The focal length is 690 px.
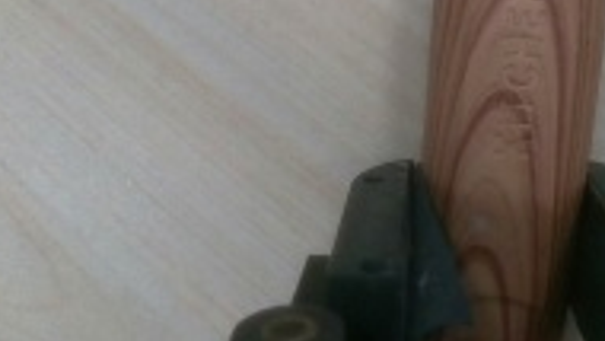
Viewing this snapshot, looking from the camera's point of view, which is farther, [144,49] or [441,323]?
[144,49]

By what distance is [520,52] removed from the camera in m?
0.074

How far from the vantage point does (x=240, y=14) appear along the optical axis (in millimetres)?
111

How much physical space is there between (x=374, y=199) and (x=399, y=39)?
34mm

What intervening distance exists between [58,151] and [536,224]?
0.264ft

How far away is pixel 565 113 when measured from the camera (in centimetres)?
7.5

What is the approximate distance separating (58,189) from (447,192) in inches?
2.78

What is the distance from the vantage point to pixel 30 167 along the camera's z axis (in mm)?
123

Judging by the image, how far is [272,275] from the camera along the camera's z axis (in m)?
0.118

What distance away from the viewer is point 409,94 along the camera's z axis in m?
0.107

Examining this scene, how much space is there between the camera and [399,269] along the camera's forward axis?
69mm

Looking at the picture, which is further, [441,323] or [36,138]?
[36,138]

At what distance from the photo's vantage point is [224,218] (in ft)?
0.387

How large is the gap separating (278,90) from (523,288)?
0.170 ft

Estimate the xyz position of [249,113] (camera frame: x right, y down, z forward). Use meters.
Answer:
(-0.008, -0.009, 0.114)

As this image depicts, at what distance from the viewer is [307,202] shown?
0.114 meters

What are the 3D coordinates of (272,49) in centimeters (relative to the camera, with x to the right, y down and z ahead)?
(-0.4, -1.9, 11.1)

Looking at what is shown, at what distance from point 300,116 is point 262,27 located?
0.015 meters

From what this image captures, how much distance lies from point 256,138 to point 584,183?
2.12 inches

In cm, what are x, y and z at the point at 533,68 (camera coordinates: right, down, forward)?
(2.6, -1.1, 7.4)

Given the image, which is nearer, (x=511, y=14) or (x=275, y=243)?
(x=511, y=14)
